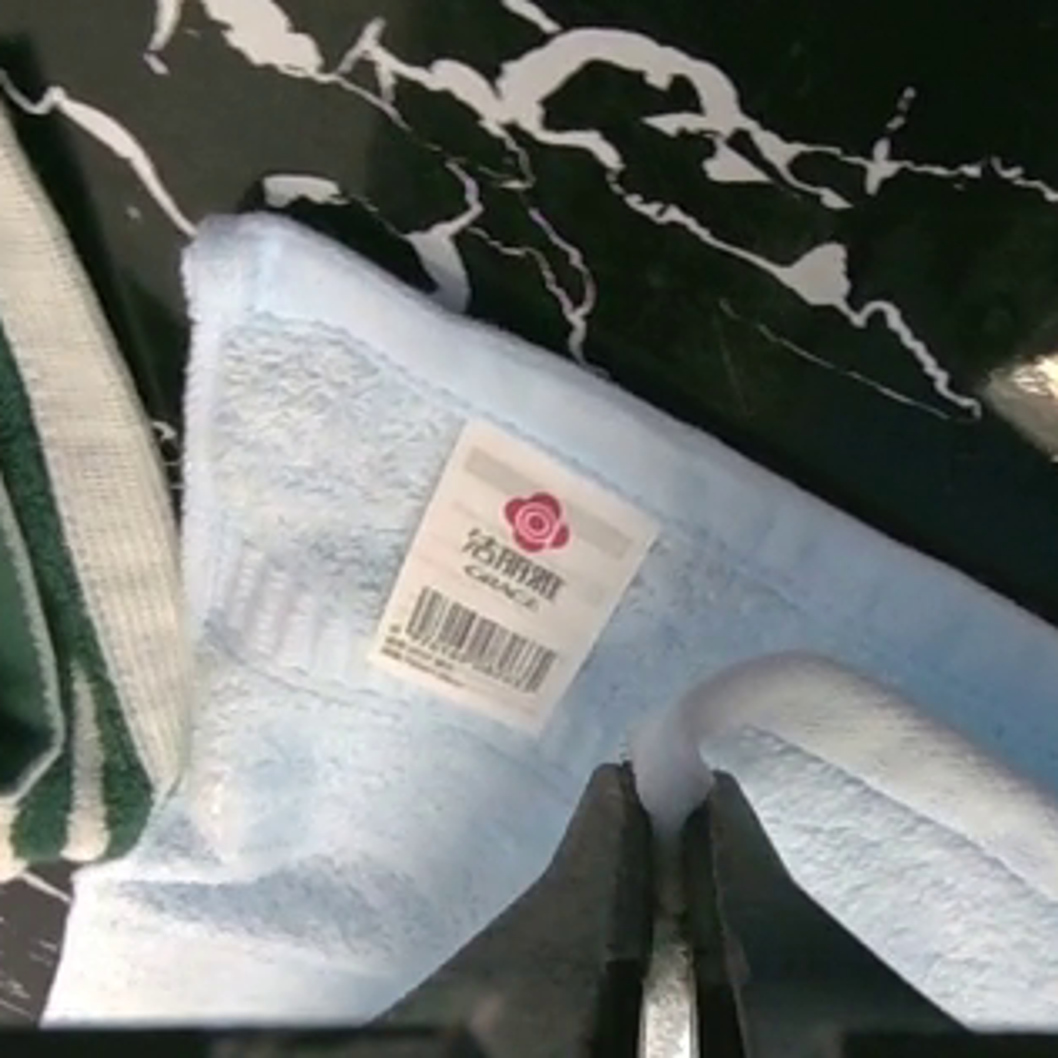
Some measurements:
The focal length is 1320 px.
Quick one: depth of the small sewn label located at (x=527, y=557)?
The small sewn label located at (x=527, y=557) sits about 19 centimeters away.
Does a 6 centimeters opening suffice to grasp the small sewn label located at (x=527, y=557) across its width?
Yes.
